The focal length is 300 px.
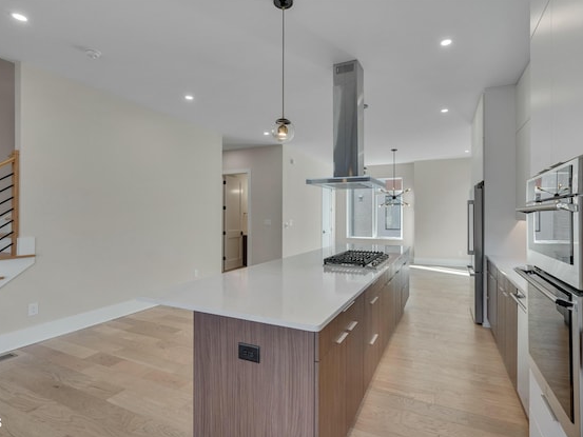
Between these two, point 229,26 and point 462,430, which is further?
point 229,26

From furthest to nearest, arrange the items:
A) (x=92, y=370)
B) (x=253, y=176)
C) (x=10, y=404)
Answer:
(x=253, y=176) > (x=92, y=370) > (x=10, y=404)

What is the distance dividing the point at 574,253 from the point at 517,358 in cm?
154

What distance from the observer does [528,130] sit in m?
2.64

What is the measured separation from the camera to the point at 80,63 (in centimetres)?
310

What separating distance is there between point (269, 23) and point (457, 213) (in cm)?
705

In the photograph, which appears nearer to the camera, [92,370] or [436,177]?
[92,370]

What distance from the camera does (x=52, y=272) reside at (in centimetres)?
331

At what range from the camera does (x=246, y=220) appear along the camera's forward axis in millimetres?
8244

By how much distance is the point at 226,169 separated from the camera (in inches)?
277

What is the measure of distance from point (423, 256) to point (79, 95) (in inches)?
307

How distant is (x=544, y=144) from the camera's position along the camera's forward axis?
131 cm

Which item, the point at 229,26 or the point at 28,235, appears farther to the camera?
the point at 28,235

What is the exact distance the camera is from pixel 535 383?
1.37 metres

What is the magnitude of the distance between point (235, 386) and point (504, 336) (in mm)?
2313

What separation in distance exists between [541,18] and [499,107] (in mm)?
2333

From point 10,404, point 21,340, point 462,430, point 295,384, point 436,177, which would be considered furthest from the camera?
point 436,177

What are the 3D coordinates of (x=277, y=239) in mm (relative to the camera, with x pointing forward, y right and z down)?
(6398, -280, 447)

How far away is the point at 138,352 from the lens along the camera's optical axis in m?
2.94

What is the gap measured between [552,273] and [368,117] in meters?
3.83

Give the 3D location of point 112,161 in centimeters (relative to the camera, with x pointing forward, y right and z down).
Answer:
(385, -223, -71)

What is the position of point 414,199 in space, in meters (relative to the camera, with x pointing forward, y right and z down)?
(8.18, 3.43, -0.53)

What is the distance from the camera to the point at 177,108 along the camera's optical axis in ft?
14.2
